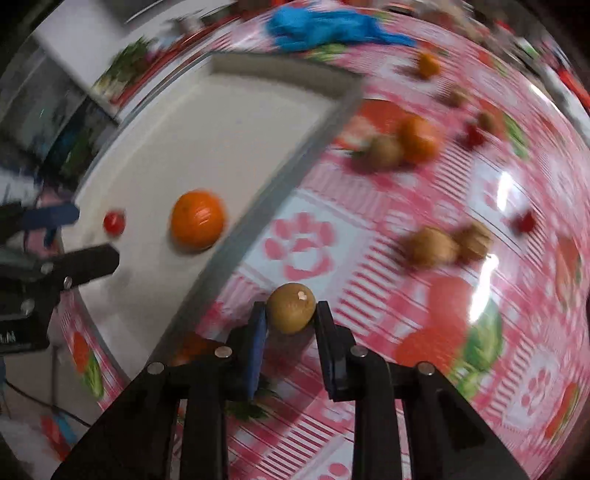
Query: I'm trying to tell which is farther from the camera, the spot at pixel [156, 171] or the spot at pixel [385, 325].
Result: the spot at pixel [156, 171]
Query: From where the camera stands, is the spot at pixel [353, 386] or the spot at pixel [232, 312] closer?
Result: the spot at pixel [353, 386]
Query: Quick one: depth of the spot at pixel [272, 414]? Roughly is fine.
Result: 12 cm
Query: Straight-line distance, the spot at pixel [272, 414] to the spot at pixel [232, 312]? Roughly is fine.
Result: 7 cm
